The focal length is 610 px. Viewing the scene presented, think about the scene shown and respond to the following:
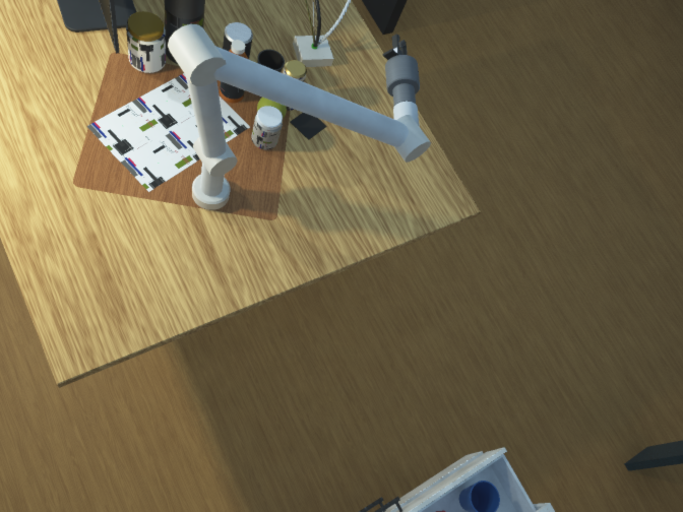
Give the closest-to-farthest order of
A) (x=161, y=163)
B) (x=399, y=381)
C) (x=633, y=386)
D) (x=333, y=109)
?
1. (x=333, y=109)
2. (x=161, y=163)
3. (x=399, y=381)
4. (x=633, y=386)

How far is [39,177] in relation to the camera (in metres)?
1.320

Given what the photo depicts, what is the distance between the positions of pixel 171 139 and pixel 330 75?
46.5 centimetres

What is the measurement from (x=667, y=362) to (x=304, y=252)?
6.487 ft

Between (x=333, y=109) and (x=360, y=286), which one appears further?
(x=360, y=286)

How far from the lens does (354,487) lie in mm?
2073

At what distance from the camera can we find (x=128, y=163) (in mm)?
1382

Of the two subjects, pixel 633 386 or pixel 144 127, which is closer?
pixel 144 127

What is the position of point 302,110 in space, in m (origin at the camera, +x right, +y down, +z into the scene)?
(-0.067, -0.250, 1.050)

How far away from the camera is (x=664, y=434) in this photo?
2.447 meters

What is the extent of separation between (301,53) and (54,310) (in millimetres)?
863

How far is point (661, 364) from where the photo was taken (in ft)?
8.471

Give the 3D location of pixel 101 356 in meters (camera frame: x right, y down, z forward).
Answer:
(-0.465, 0.194, 1.206)

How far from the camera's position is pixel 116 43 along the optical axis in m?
1.367

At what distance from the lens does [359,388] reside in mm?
2216

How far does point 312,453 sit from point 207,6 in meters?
1.430

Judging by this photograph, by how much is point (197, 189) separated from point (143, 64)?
0.351 metres

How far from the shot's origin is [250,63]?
977 millimetres

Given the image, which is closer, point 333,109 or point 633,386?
point 333,109

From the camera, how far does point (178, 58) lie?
0.935 meters

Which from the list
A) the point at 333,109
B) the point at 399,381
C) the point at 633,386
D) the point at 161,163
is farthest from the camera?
the point at 633,386

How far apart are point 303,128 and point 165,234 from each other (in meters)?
0.441

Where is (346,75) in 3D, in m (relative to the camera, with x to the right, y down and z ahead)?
(0.013, -0.485, 1.640)
